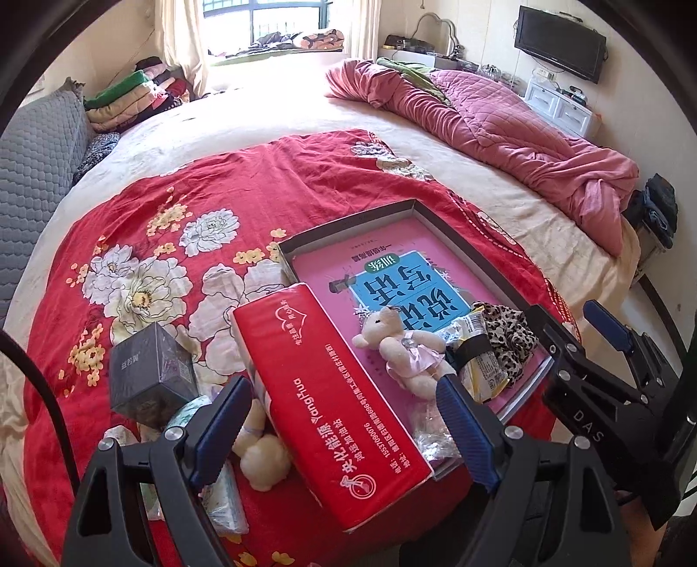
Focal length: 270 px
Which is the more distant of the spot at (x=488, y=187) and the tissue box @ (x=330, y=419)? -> Between the spot at (x=488, y=187) and the tissue box @ (x=330, y=419), the greater distance from the camera belongs to the spot at (x=488, y=187).
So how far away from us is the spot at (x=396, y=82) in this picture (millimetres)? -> From the lens, the spot at (x=396, y=82) is about 691 millimetres away.
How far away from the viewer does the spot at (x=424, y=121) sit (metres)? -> Seen from the camera, the spot at (x=424, y=121) lies at a depth of 0.660 metres.
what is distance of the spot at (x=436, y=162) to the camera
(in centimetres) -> The distance from the camera to the spot at (x=436, y=162) is 54.7 centimetres.
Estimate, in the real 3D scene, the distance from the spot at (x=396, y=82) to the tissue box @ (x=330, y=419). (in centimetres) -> The vector from the spot at (x=396, y=82) to the tissue box @ (x=330, y=419) has a length of 103.1 centimetres.
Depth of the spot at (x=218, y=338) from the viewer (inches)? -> The spot at (x=218, y=338) is at a depth of 10.5 inches.
